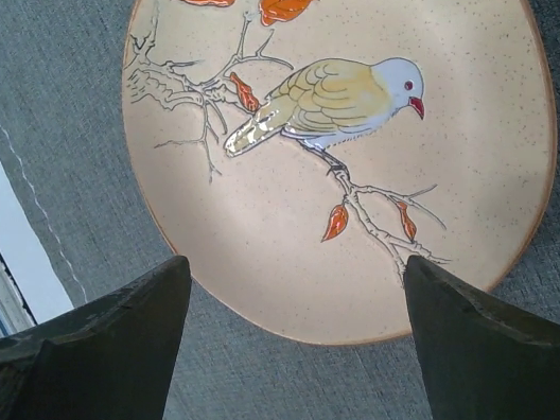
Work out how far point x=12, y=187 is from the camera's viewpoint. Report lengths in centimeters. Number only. 35.6
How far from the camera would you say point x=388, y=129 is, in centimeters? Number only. 17.1
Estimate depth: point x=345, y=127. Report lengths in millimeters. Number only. 181
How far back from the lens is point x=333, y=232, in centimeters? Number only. 19.8
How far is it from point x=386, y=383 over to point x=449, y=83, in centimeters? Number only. 15.6
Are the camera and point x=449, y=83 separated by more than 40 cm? no
